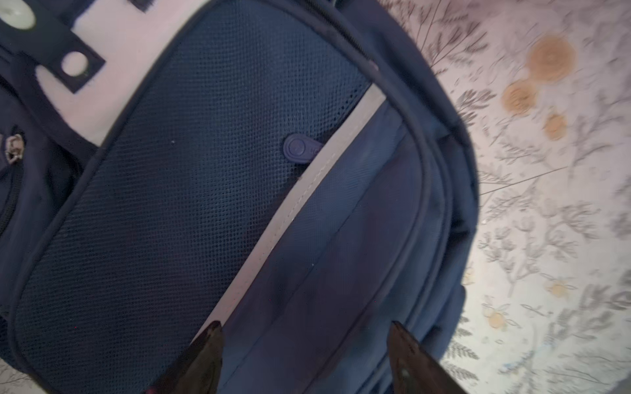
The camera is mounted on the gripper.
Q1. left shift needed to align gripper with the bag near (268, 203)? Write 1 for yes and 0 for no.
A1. 1

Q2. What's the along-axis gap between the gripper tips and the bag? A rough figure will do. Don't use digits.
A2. Four centimetres.

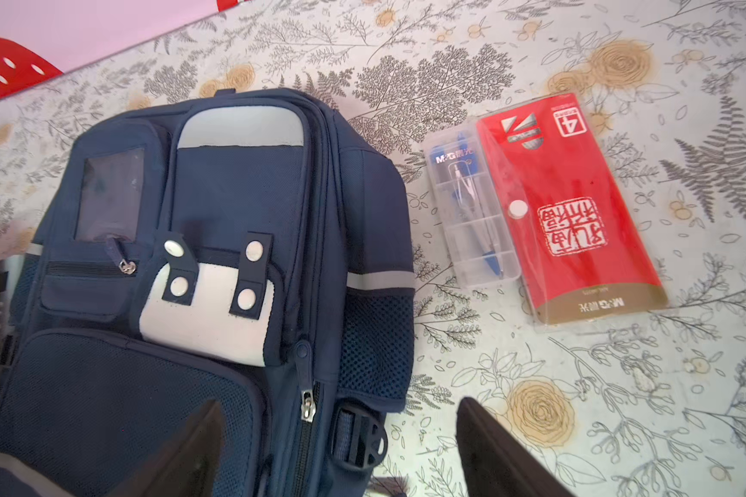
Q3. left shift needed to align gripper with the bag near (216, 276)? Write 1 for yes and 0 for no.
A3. 1

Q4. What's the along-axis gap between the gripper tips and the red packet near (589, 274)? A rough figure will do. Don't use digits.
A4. Eleven centimetres.

